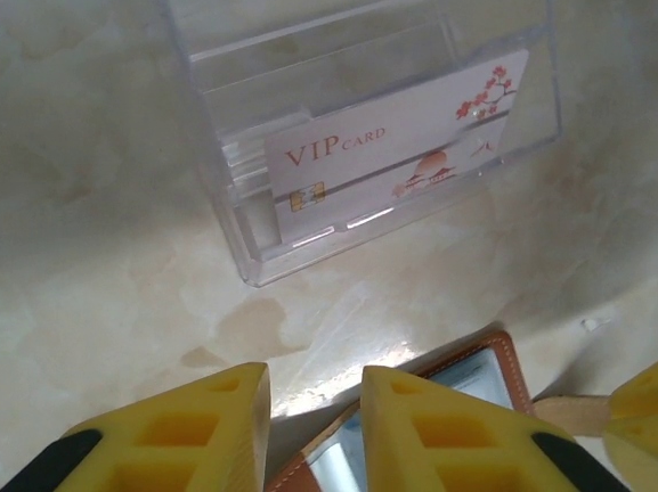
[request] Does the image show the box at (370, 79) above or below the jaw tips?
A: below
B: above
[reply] B
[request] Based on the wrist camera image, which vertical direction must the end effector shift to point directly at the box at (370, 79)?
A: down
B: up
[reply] B
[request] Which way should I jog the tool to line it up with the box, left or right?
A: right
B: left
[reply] A
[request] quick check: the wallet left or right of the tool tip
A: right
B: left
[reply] A
